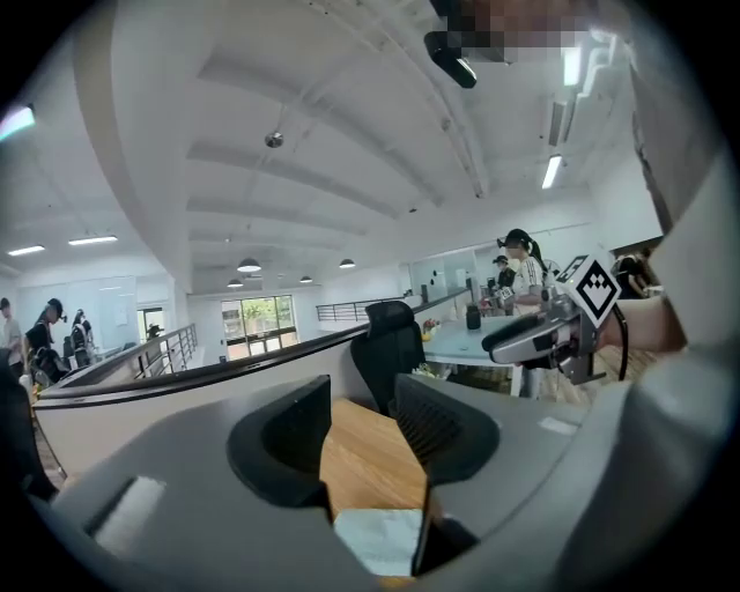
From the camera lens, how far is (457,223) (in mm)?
4450

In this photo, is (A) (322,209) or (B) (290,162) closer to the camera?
(B) (290,162)

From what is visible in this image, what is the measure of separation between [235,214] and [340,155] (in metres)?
2.80

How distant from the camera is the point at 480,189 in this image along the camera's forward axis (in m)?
3.48

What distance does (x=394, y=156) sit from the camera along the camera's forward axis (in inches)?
111.44

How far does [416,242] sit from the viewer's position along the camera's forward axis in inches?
203.70

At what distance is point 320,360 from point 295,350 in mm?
118

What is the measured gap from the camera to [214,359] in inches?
191.55

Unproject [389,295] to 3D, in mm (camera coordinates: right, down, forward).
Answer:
(757, 87, 5628)

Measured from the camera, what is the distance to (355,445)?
17.19 inches

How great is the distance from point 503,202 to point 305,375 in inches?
221.29

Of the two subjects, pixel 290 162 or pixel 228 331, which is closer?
pixel 290 162

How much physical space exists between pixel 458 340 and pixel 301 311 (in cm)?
579.4

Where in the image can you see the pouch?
(379, 540)

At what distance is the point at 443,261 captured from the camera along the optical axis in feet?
16.19

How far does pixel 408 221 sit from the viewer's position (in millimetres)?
5247

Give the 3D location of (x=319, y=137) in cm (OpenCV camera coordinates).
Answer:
(-73.7, -250.1, 219.6)

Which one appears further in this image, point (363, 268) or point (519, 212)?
point (363, 268)
